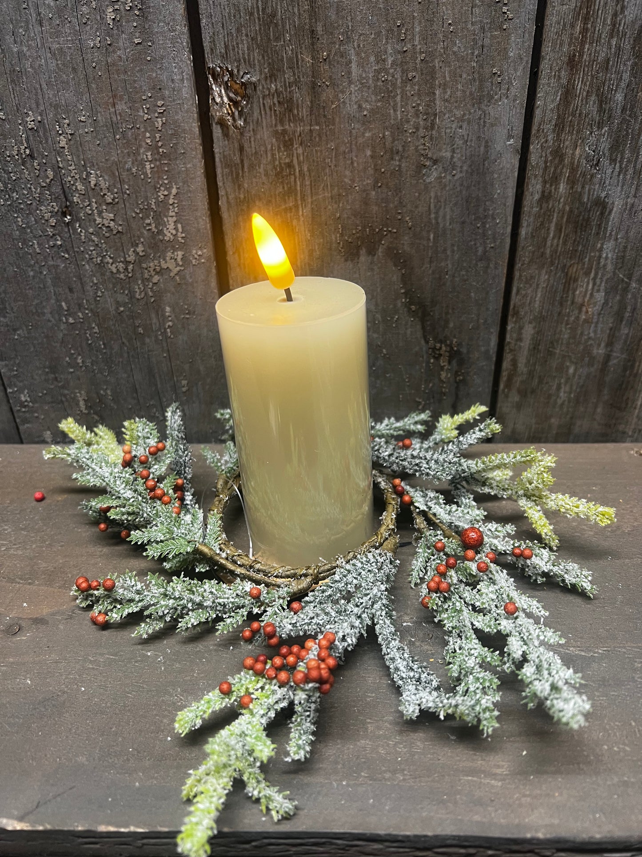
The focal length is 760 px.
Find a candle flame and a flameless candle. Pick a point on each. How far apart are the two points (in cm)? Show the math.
Candle flame: at (271, 254), depth ~ 39.7 cm
Flameless candle: at (299, 411), depth ~ 39.5 cm
Offset across the image ~ 8.4 cm
Depth offset = 39.7 - 39.5 = 0.2 cm
Distance = sqrt(offset across the image**2 + depth offset**2) = sqrt(8.4**2 + 0.2**2) = 8.4 cm
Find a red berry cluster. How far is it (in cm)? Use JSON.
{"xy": [289, 662], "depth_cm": 36.9}
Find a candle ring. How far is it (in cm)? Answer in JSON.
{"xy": [289, 574], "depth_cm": 42.0}
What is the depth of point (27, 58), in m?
0.46
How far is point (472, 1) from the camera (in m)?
0.43
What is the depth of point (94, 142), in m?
0.48
